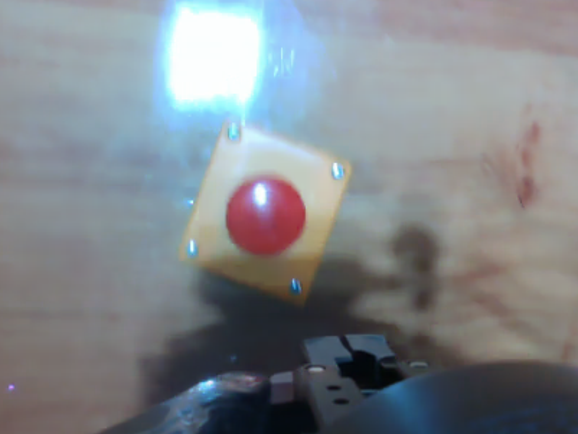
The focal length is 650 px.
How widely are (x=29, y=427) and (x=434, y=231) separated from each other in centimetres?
28.0

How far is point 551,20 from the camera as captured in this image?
1.343 feet

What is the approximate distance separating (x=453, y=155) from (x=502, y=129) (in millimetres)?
33

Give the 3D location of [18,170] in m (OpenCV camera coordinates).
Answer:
(-0.165, -0.028, 0.386)

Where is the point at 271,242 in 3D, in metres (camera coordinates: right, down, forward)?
(-0.009, 0.013, 0.322)

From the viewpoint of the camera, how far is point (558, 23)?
41.0 cm

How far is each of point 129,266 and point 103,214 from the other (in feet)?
0.118

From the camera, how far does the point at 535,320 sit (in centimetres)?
42.5

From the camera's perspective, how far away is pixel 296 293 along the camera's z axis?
342 mm

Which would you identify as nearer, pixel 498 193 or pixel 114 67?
pixel 114 67

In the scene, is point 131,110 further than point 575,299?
No

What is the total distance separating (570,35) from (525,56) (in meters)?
0.030

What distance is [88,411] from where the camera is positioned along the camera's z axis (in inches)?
15.83

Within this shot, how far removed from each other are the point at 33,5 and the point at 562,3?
0.318 metres

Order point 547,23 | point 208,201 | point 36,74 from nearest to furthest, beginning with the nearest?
1. point 208,201
2. point 36,74
3. point 547,23

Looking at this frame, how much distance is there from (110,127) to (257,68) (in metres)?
0.097

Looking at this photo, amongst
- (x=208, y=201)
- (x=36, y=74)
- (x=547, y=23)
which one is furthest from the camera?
(x=547, y=23)

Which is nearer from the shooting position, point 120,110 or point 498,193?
point 120,110

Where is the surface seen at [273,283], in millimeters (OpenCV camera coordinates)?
(-8, 35, 341)

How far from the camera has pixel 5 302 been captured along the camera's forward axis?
0.392 metres

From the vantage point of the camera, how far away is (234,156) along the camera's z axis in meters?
0.336

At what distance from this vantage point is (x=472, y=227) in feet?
1.365

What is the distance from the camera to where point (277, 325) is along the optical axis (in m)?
0.410
